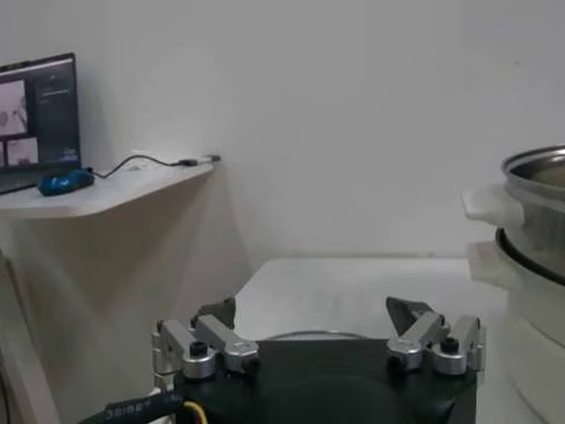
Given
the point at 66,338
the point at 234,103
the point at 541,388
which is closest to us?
the point at 541,388

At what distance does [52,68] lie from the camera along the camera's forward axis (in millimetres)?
841

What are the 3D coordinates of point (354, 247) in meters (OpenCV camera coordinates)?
(0.144, 0.070, 0.746)

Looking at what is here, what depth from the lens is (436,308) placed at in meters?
0.530

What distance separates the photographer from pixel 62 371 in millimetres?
1161

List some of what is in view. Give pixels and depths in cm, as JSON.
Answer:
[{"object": "laptop", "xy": [18, 121], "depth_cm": 88.7}]

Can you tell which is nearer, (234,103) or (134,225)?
(234,103)

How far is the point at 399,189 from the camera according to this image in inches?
27.02

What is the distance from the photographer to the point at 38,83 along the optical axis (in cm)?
85.8

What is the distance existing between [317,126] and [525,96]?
1.122 feet

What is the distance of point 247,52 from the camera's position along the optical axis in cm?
71.2

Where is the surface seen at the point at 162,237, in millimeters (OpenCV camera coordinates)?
(-280, 61, 893)

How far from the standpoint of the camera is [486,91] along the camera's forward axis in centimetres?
59.8

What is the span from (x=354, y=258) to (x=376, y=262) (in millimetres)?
44

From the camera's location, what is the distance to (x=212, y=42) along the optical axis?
28.79 inches

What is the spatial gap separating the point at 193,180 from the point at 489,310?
0.606 metres

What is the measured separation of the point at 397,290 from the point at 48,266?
944 millimetres

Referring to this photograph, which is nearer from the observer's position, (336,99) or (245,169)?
(336,99)
